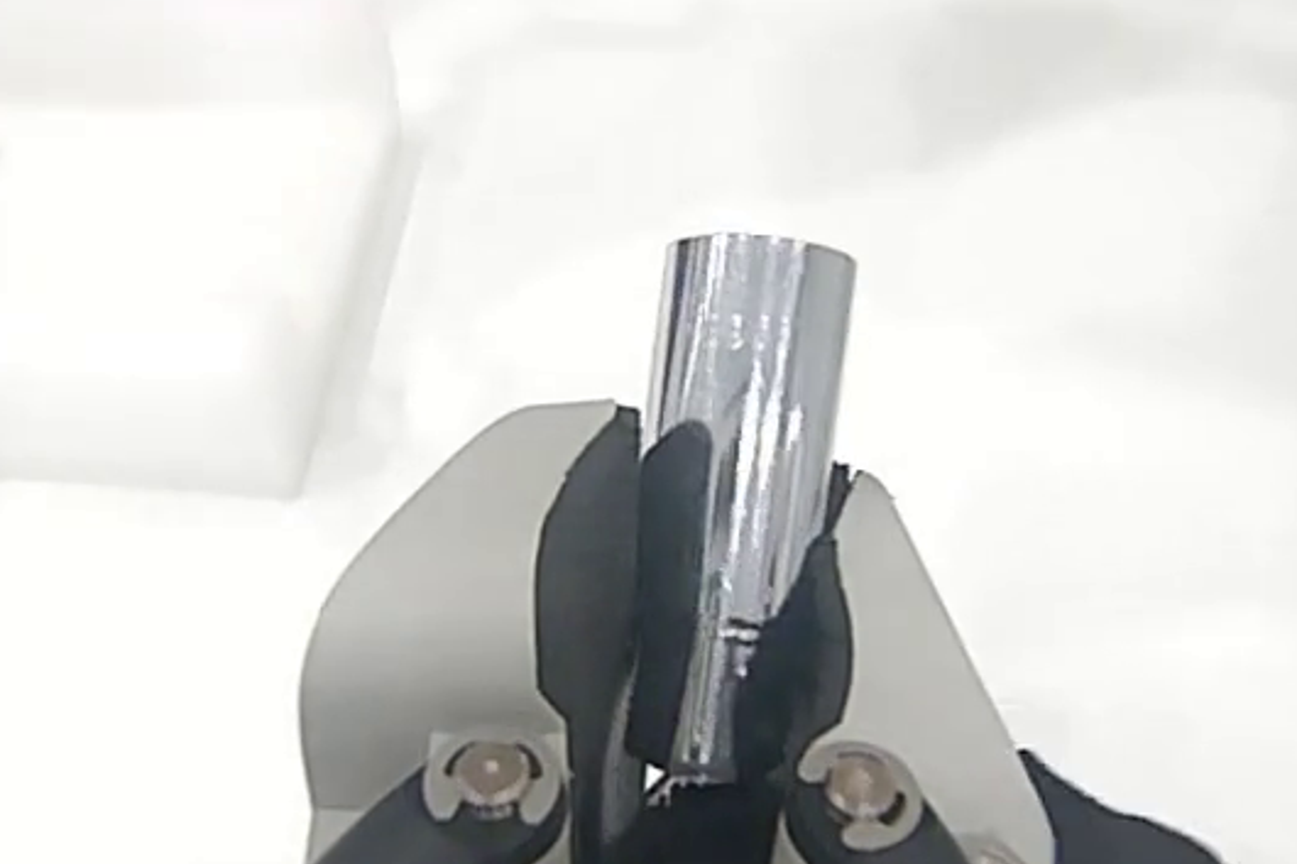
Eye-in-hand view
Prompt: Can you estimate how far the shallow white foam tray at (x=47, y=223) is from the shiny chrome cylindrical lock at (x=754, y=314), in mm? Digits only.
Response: 307

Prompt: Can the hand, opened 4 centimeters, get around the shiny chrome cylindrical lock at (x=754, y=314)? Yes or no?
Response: Yes

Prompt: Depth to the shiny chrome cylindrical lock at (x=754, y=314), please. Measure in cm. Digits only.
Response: 11.5

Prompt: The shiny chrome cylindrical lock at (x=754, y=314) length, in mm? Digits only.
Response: 53

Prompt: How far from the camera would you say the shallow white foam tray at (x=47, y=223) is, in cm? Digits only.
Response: 35.1

